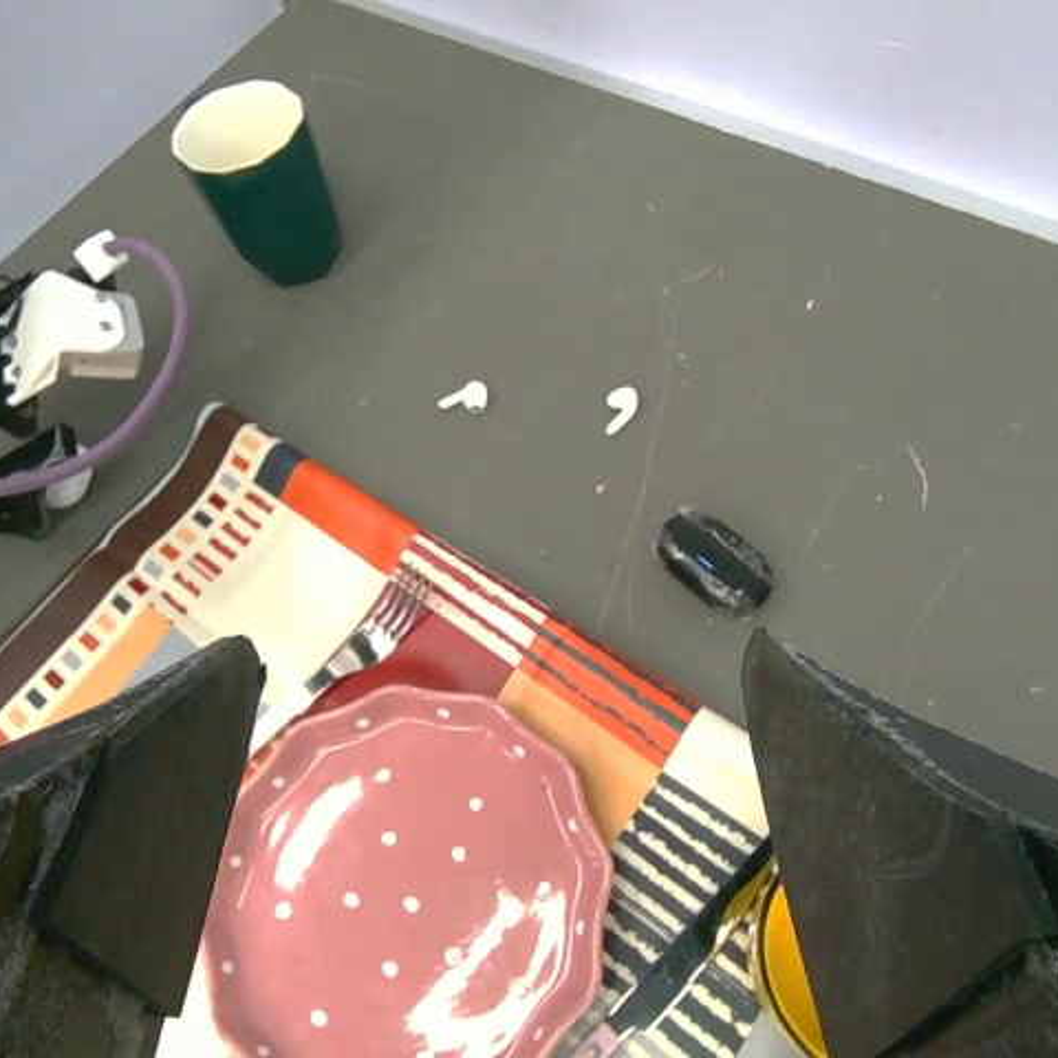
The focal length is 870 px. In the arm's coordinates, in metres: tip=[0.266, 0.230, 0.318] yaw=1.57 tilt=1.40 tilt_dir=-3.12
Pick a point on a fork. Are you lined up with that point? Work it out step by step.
Fork: pixel (382, 629)
Where the gripper would land if lowered vertically: (585, 887)
Offset right in the image ≈ -0.109 m
Offset up in the image ≈ 0.139 m
Image right, in the arm's axes = (cos(yaw), sin(yaw)) = (cos(1.57), sin(1.57)) = (0.001, 1.000)
Image up, in the arm's axes = (-sin(yaw), cos(yaw)) = (-1.000, 0.001)
Move = offset right × image right + offset up × image up = -0.109 × (0.001, 1.000) + 0.139 × (-1.000, 0.001) = (-0.139, -0.109) m
New position = tip + move = (0.266, 0.230) + (-0.139, -0.109) = (0.127, 0.121) m
Length of the move = √((-0.139)² + (-0.109)²) = 0.177 m
Lined up (within 0.02 m)? 0.177 ≥ 0.02, so no
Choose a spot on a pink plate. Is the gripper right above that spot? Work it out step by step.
Pink plate: pixel (413, 893)
Where the gripper would land if lowered vertically: (585, 887)
Offset right in the image ≈ -0.083 m
Offset up in the image ≈ 0.000 m
Image right, in the arm's axes = (cos(yaw), sin(yaw)) = (cos(1.57), sin(1.57)) = (0.001, 1.000)
Image up, in the arm's axes = (-sin(yaw), cos(yaw)) = (-1.000, 0.001)
Move = offset right × image right + offset up × image up = -0.083 × (0.001, 1.000) + 0.000 × (-1.000, 0.001) = (0.000, -0.083) m
New position = tip + move = (0.266, 0.230) + (0.000, -0.083) = (0.266, 0.147) m
Length of the move = √(0.000² + (-0.083)²) = 0.083 m
Lined up (within 0.02 m)? 0.083 ≥ 0.02, so no
